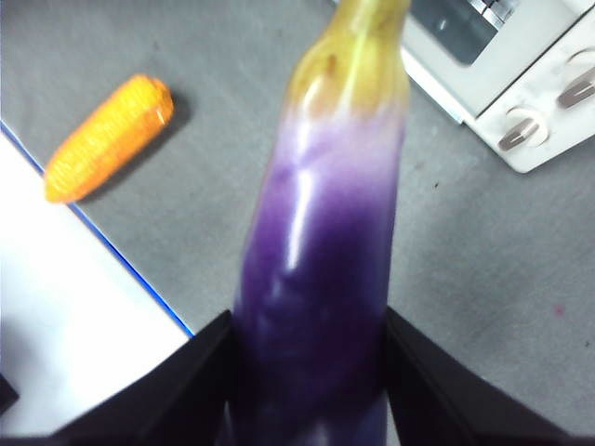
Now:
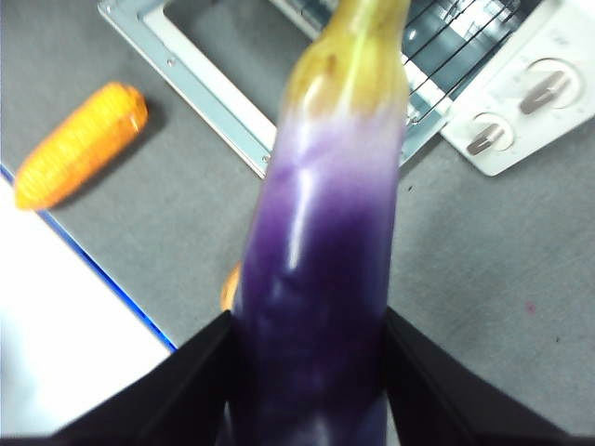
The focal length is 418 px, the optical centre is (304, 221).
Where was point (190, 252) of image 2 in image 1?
[213, 246]
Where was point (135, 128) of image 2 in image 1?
[161, 121]
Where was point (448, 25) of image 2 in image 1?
[481, 14]
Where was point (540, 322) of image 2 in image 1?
[569, 325]
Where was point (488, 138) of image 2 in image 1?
[521, 133]
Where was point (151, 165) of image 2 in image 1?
[176, 159]
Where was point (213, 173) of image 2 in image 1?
[237, 167]
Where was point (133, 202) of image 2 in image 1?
[158, 195]
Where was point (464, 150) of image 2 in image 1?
[495, 145]
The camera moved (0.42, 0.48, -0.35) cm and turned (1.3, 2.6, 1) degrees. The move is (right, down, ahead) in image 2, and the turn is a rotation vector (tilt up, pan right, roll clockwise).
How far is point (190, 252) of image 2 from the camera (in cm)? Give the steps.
In image 1: (213, 246)
Lens distortion: small
Corrected for the turn = (213, 246) rotated by (-1.3, -2.6, -1) degrees = (193, 258)
Parallax in y = 258 - 252 = 6 px, too small to triangulate
Depth ≈ 37.6 cm
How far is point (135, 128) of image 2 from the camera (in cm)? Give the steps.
In image 1: (161, 121)
Lens distortion: small
Corrected for the turn = (161, 121) rotated by (-1.3, -2.6, -1) degrees = (139, 132)
Parallax in x = 139 - 135 = 4 px, too small to triangulate
Depth ≈ 37.3 cm
